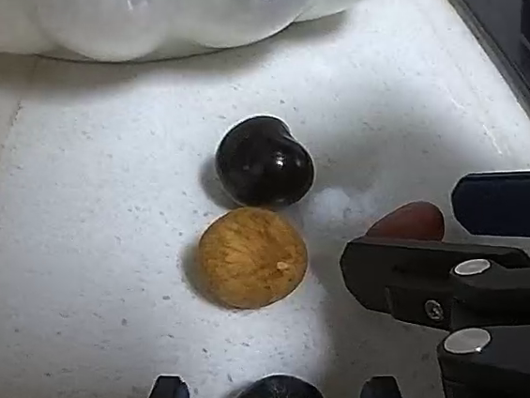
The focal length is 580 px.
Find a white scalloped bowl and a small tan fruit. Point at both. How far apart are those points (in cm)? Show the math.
White scalloped bowl: at (90, 3), depth ~ 16.0 cm
Small tan fruit: at (251, 256), depth ~ 14.0 cm
Gap across the image ~ 9.2 cm
Depth gap = 16.0 - 14.0 = 2.0 cm
Distance = sqrt(gap across the image**2 + depth gap**2) = sqrt(9.2**2 + 2.0**2) = 9.4 cm
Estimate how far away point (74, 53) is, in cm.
20.1
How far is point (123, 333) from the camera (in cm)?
14.8
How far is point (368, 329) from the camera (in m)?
0.153
